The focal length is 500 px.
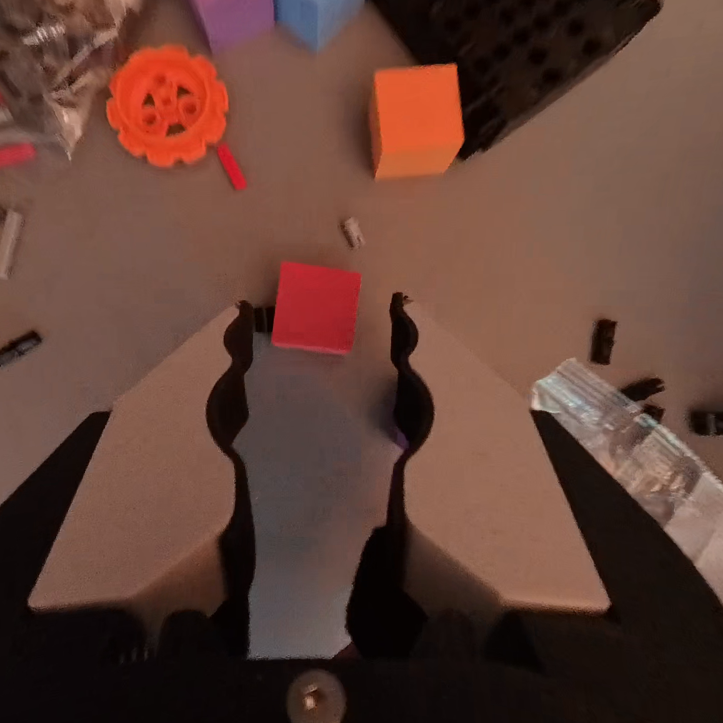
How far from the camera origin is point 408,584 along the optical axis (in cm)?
7.7

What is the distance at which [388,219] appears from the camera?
18.2 cm

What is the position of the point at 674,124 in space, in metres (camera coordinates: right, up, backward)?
(0.114, 0.088, -0.195)

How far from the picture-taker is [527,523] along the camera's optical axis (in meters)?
0.075

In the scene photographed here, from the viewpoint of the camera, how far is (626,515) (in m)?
0.077

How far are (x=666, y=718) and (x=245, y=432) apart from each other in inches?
5.49

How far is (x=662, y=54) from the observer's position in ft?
0.641

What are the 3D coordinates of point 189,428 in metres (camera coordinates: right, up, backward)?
(-0.031, -0.012, -0.086)

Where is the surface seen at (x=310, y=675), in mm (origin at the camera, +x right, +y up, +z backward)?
(-6, -32, -52)

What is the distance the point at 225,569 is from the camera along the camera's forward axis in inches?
2.75

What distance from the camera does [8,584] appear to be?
6.0 centimetres

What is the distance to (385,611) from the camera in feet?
0.578

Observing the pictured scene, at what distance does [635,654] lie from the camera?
0.198 feet
